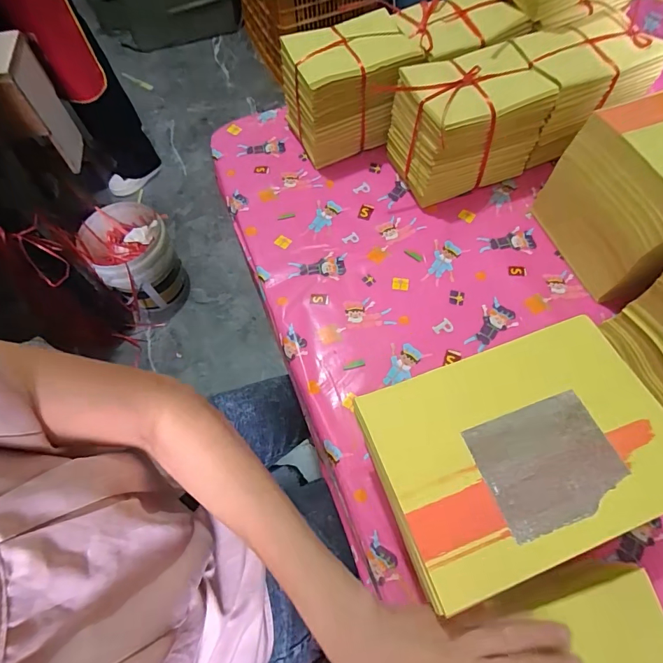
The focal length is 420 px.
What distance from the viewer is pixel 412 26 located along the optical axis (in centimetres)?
56.6

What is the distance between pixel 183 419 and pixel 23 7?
1.613 metres

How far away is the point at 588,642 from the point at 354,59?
656mm

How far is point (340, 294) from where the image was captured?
53.7 cm

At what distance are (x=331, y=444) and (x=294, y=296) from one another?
193 mm

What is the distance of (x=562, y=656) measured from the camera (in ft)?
0.981

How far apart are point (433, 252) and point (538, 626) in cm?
40.8

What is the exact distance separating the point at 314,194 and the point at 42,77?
47.44 inches

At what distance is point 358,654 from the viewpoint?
11.68 inches

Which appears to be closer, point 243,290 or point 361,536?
point 361,536

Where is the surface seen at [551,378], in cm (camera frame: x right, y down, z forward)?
(18.5, 4.0, 35.3)

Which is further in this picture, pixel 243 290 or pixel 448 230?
pixel 243 290

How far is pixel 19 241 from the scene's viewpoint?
0.967 m

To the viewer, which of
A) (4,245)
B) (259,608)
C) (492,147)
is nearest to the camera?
(259,608)

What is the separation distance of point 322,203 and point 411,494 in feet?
1.391

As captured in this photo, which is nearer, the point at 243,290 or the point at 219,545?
the point at 219,545

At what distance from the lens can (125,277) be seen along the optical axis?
47.51 inches

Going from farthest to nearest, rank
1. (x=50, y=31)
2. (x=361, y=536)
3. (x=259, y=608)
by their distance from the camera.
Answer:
1. (x=50, y=31)
2. (x=259, y=608)
3. (x=361, y=536)

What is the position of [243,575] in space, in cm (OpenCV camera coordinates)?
(-9.6, 26.6, 45.8)

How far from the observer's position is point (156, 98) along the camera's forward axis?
1890mm

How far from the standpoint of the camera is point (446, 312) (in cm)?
52.1

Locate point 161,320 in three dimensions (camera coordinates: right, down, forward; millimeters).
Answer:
(-560, -36, 1386)

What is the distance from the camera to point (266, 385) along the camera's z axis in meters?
0.695
